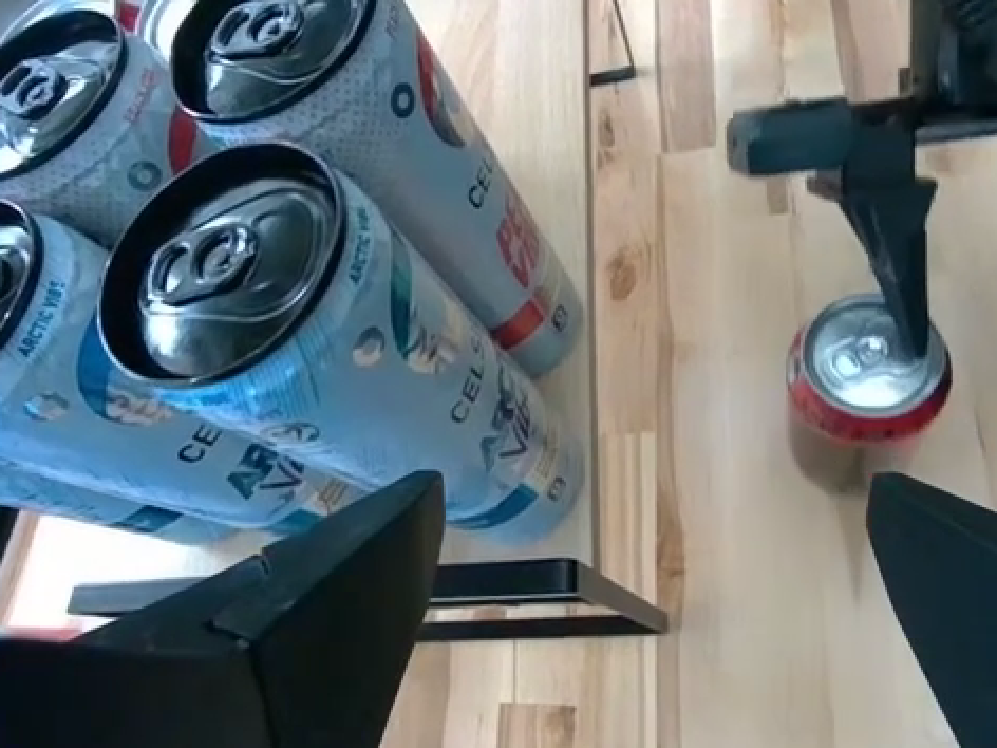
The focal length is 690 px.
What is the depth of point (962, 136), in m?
0.235
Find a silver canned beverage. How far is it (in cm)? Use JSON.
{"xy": [290, 326], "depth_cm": 11.9}
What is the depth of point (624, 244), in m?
0.469
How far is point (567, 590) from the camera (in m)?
0.212
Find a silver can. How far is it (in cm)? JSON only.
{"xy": [83, 508], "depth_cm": 22.9}
